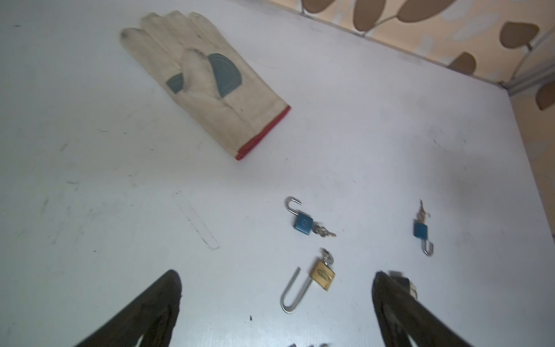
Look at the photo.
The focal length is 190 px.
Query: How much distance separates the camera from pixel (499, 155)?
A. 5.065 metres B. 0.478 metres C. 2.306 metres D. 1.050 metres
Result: B
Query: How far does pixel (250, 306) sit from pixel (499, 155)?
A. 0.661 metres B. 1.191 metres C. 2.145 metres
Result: A
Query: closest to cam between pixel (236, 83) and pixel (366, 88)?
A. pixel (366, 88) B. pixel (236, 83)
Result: B
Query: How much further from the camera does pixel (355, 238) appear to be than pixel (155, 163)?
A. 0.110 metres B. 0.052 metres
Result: B
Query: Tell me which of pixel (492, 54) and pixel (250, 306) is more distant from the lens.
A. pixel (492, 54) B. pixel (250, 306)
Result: A
